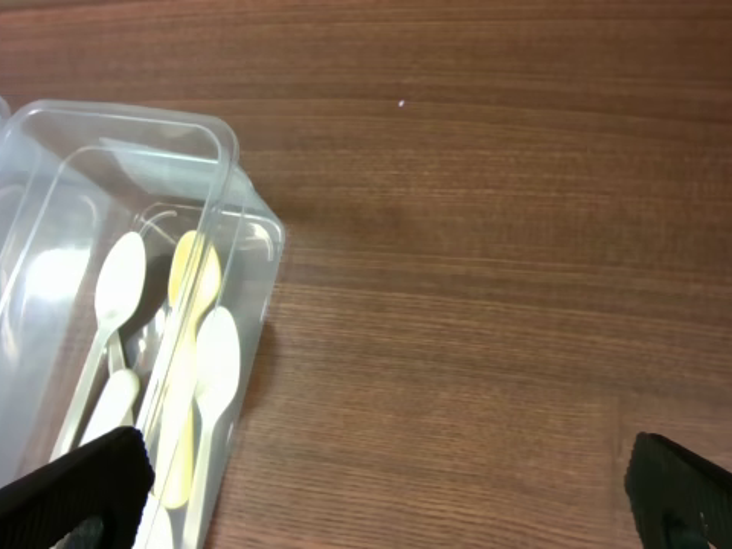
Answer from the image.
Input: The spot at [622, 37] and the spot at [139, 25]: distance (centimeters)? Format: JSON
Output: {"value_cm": 36.2}
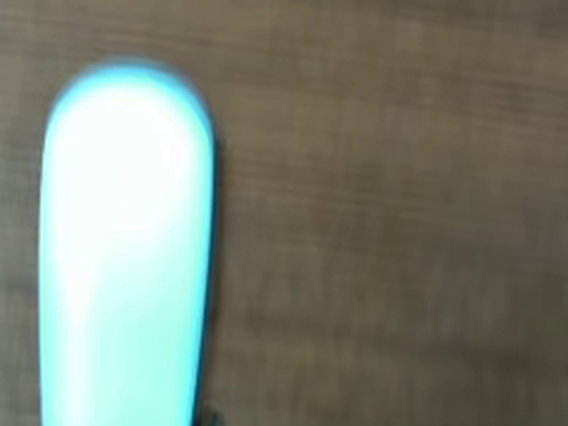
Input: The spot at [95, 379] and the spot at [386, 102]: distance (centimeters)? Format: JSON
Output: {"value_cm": 5.6}
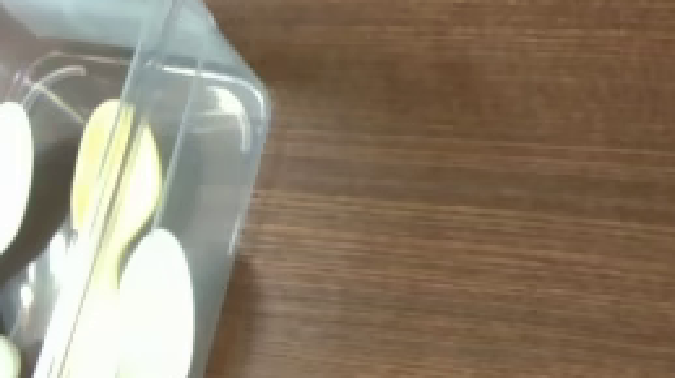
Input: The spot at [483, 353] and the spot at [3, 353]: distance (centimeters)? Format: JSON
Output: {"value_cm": 16.0}
